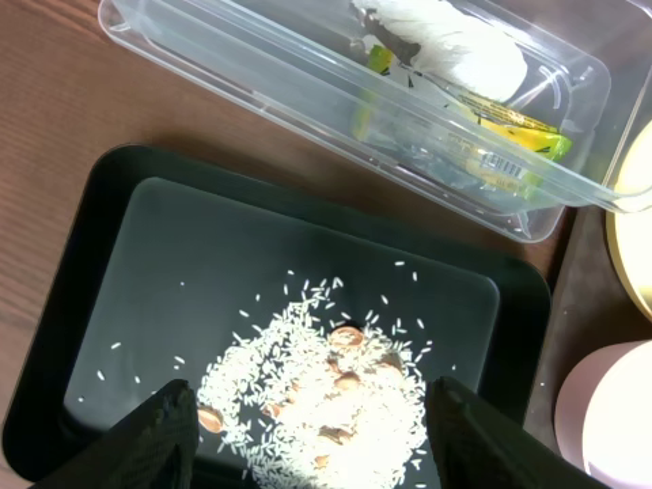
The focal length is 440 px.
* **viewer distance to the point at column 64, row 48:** 281 millimetres
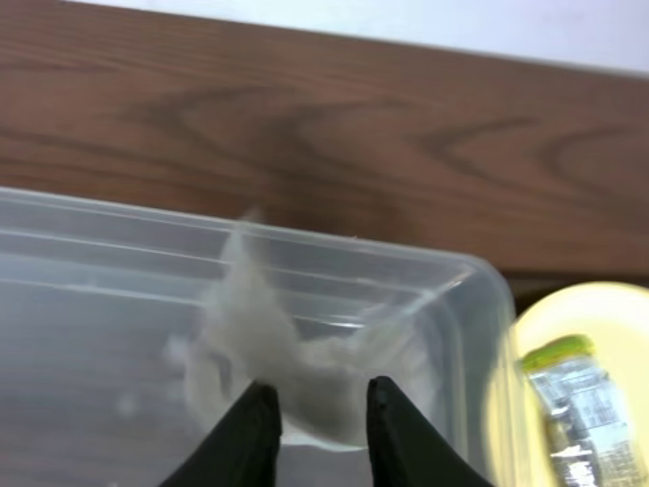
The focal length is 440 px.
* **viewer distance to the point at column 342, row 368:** 233 millimetres
